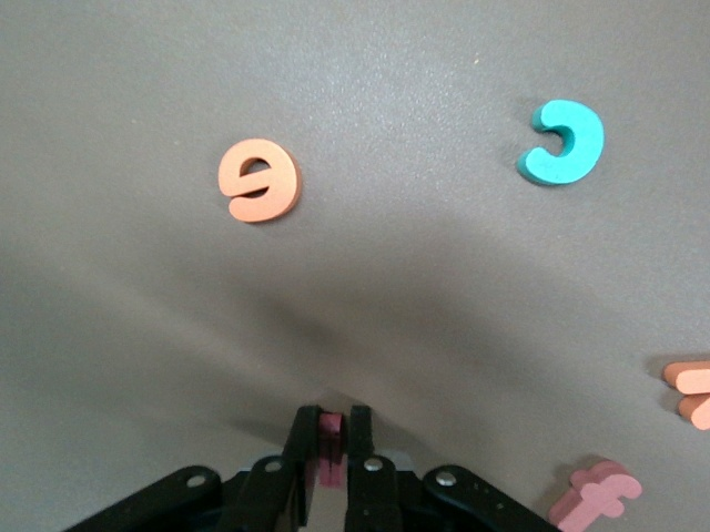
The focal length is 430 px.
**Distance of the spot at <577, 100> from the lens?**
Roughly 133 mm.

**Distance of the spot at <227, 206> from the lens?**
Roughly 144 mm.

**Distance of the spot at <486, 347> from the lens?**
Roughly 149 mm.

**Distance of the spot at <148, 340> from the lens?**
Roughly 154 mm.

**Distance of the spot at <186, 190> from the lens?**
Roughly 144 mm.

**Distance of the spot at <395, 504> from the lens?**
Roughly 95 mm.

